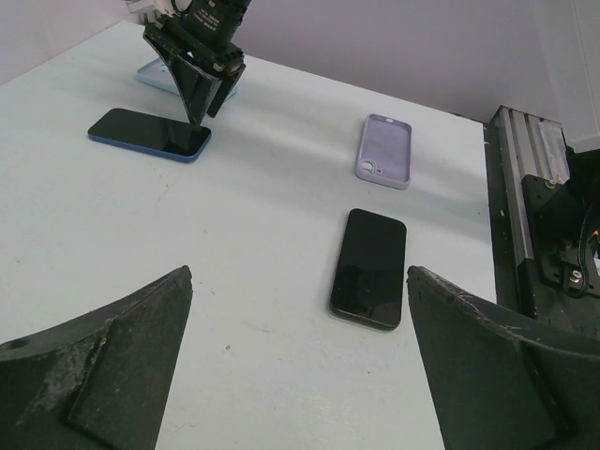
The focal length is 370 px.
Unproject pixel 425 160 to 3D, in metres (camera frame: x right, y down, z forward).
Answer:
(0.181, -0.100, 0.542)

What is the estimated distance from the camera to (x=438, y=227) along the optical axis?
0.46 metres

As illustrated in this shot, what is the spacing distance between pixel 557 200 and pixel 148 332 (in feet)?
1.63

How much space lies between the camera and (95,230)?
14.89 inches

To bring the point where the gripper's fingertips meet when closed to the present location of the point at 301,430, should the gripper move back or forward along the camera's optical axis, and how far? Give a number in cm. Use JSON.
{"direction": "forward", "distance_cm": 13.6}

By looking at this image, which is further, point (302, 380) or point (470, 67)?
point (470, 67)

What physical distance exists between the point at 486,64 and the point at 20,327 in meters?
0.76

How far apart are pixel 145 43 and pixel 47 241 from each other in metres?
0.45

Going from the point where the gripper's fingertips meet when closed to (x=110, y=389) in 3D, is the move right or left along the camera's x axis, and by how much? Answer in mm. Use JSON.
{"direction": "left", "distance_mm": 44}

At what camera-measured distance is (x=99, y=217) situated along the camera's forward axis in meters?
0.39

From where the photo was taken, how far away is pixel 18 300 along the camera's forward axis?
1.045ft

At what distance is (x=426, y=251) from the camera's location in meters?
0.43

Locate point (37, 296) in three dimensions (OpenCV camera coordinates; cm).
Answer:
(-23.8, 6.1, 32.3)

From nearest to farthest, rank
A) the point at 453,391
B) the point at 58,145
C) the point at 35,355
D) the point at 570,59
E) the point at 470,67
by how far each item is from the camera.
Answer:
the point at 35,355, the point at 453,391, the point at 570,59, the point at 58,145, the point at 470,67

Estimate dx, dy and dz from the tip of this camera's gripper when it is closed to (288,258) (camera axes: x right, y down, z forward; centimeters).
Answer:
(-1.4, 1.5, 24.2)

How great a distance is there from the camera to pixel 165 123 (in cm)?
50.0

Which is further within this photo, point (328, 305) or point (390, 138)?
point (390, 138)

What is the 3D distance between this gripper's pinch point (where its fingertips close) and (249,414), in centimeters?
19.3

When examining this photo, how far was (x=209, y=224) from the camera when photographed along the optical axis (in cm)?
40.6

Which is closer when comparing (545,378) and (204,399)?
(545,378)

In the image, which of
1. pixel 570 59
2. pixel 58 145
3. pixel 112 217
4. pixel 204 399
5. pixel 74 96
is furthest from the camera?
pixel 74 96

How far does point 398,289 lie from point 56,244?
0.35 metres

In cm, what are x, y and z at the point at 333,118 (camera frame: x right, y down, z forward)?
(4.7, -17.3, 58.0)

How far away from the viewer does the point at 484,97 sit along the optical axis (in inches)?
26.98

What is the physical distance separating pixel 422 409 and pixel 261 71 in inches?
22.58

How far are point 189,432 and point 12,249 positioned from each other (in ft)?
0.81

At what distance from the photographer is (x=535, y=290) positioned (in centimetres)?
40.2
